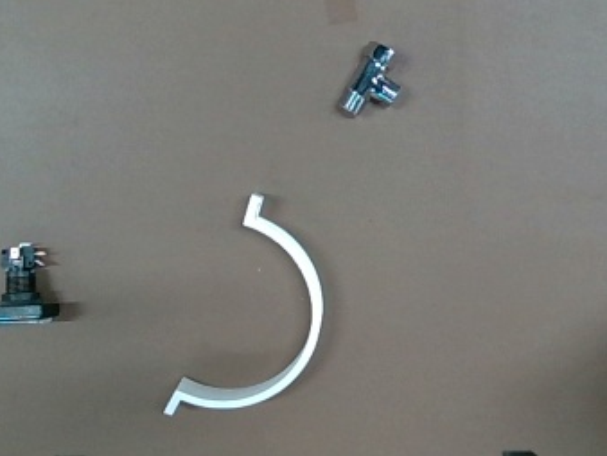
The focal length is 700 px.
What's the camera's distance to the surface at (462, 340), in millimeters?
around 573 millimeters
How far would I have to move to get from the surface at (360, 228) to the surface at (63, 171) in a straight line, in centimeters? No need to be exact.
around 25 centimeters
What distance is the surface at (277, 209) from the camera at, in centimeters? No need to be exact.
around 57 centimeters
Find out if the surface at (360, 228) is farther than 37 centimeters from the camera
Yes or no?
yes
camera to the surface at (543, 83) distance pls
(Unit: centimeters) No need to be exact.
around 54 centimeters
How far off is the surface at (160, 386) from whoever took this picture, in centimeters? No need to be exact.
around 60 centimeters
